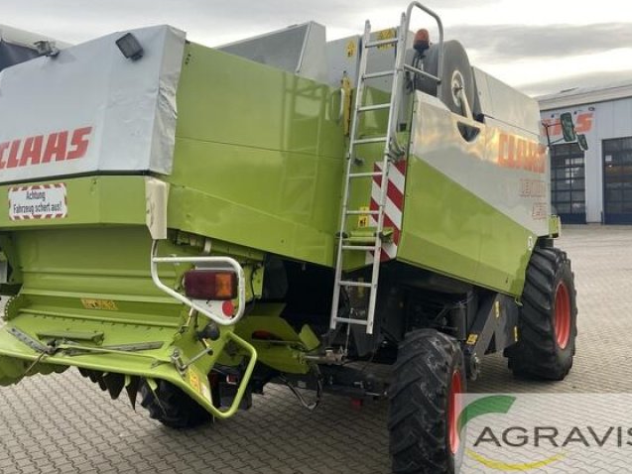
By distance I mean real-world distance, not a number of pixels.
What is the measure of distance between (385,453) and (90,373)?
2120 millimetres

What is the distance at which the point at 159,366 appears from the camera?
327 cm

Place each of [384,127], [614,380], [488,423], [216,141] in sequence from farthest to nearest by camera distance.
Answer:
1. [614,380]
2. [488,423]
3. [384,127]
4. [216,141]

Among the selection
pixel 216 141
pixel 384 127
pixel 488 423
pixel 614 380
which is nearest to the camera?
pixel 216 141

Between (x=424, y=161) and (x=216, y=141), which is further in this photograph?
(x=424, y=161)

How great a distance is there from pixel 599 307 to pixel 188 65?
8.93 m

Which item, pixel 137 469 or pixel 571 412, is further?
pixel 571 412

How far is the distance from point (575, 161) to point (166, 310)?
33.4 metres

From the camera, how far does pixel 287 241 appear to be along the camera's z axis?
12.4 ft

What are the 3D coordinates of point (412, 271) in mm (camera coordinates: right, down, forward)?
(623, 221, 4447)

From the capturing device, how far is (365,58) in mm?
4168

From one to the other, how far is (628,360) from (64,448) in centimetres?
549

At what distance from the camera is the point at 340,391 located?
169 inches

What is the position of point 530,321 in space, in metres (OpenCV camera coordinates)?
(1.87, 0.74, 6.04)

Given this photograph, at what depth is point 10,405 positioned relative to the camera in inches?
243

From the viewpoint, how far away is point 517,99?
594cm

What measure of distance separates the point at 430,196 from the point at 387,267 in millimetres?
540

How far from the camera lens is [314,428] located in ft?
17.3

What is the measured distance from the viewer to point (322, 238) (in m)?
4.03

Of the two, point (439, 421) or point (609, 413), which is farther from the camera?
point (609, 413)

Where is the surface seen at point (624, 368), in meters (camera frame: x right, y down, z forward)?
(3.01, 1.28, 6.80)

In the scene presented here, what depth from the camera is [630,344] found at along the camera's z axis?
7.88 m

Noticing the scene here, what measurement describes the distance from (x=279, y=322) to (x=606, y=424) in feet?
8.69
